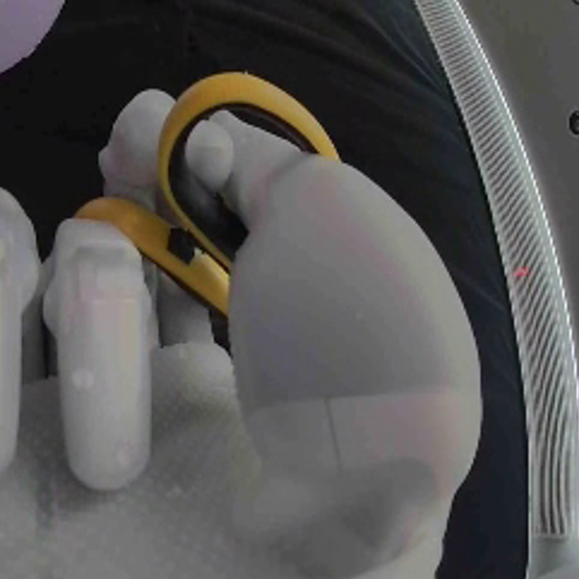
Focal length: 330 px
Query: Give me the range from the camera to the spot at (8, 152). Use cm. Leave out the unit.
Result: 46.1
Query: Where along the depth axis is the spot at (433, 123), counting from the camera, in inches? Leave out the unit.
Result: 50.3
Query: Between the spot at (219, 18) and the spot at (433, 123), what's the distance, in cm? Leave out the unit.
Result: 96.6
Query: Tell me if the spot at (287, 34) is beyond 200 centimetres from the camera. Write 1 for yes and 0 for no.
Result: 0
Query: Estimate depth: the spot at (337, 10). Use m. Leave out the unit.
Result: 1.127
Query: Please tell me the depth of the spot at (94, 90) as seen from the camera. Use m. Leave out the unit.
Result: 0.577
